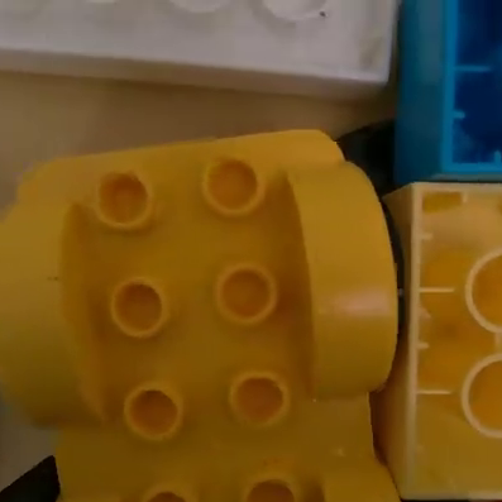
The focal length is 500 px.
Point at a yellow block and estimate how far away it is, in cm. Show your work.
Pixel: (191, 297)
Opposite edges: (8, 396), (389, 366)
Size in the image = √((389 - 8)² + (396 - 366)²) = 382 px
Actual size ≈ 5.0 cm
Distance = focal length × actual size / size in the image = 500 × 5.0 / 382 = 6.5 cm
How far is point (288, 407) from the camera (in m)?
0.07
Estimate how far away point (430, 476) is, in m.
0.07
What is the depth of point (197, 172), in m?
0.07
